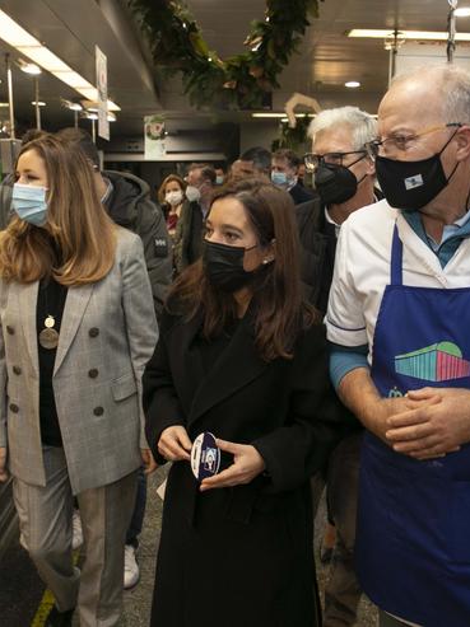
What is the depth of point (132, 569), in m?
2.884
